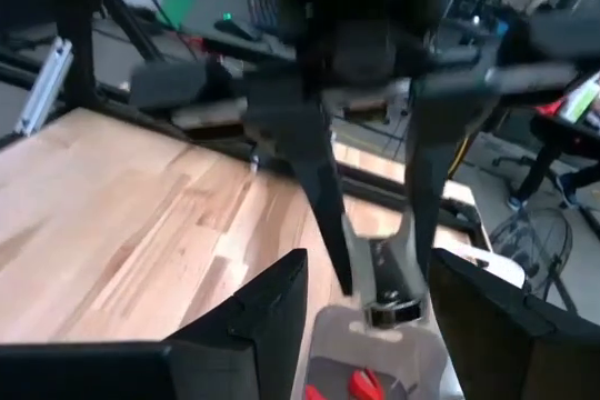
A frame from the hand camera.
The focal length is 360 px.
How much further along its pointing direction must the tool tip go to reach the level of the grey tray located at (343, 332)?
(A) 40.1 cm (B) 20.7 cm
B
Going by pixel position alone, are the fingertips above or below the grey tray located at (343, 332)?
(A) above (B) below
A
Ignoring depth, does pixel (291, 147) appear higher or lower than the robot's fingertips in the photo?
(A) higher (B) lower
A
